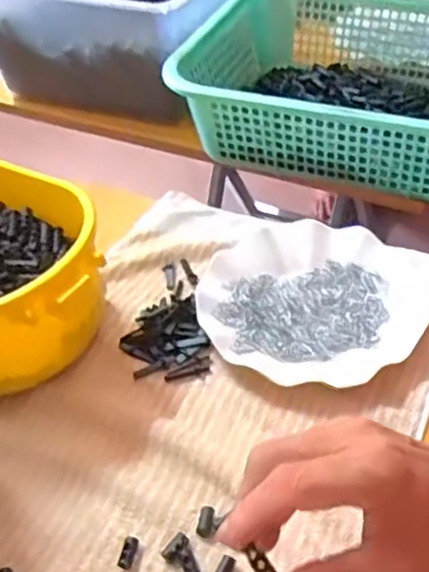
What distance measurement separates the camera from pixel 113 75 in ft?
2.642

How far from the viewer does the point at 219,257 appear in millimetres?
568

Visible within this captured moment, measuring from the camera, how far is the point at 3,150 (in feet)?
7.256

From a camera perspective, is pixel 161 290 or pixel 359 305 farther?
pixel 161 290

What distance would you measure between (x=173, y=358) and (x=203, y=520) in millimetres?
145

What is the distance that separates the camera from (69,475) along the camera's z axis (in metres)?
0.432

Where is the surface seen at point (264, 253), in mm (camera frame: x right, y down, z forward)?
(44, -28, 578)

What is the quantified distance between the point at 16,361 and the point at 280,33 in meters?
0.602

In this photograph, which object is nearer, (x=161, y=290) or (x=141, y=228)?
(x=161, y=290)

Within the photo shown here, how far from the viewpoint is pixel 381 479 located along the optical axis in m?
0.272

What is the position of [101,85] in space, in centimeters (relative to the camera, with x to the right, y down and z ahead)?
(-13.4, -23.8, 82.7)

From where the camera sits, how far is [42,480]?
0.431 metres

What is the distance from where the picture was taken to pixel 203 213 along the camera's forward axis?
2.165 feet

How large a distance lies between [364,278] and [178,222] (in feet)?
0.648

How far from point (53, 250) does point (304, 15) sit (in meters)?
0.504

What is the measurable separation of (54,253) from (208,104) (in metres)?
0.233

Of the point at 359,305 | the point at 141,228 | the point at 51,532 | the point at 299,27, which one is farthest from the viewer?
the point at 299,27

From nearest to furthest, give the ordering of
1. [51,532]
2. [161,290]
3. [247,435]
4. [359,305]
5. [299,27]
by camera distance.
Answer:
[51,532] → [247,435] → [359,305] → [161,290] → [299,27]

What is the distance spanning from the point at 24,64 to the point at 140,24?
19.4 centimetres

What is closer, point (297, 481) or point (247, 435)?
point (297, 481)

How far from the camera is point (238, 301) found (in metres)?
0.535

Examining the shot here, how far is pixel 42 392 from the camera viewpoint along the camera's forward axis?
1.612 feet

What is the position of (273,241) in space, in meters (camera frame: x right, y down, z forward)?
(0.054, -0.039, 0.587)
